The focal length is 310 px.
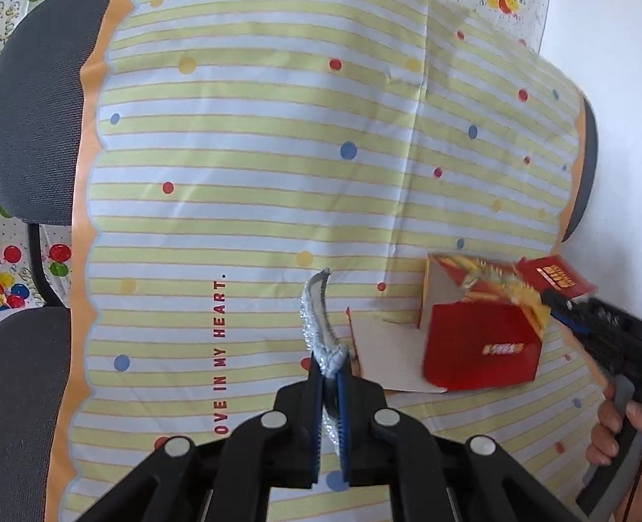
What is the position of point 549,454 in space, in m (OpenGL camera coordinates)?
(0.202, -0.165, -0.170)

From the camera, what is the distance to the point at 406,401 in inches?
8.11

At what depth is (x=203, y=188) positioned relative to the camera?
0.680 feet

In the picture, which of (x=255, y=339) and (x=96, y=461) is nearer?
(x=96, y=461)

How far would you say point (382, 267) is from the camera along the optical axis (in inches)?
10.93

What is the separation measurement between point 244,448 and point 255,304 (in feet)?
0.629

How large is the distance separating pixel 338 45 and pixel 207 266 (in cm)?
19.8

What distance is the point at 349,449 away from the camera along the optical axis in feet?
0.209

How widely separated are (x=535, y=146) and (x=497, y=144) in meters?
0.067

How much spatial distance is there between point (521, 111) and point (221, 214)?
0.322 metres

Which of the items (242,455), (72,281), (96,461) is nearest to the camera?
(242,455)

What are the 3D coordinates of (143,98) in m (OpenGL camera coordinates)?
(-0.132, 0.124, -0.177)

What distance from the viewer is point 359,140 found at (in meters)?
0.223

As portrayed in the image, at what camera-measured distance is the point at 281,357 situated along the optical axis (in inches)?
8.95

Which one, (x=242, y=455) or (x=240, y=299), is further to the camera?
(x=240, y=299)

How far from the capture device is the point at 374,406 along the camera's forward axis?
0.265 feet

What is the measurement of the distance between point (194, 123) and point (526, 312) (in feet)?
1.045

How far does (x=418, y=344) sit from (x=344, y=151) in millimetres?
178

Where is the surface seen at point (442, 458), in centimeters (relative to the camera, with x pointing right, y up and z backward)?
(3.1, -5.0, -6.1)

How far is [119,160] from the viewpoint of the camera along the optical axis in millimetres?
189

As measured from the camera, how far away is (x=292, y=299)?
259 millimetres

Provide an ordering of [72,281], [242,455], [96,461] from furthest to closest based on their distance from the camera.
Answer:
1. [72,281]
2. [96,461]
3. [242,455]

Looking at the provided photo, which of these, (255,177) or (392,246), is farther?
(392,246)
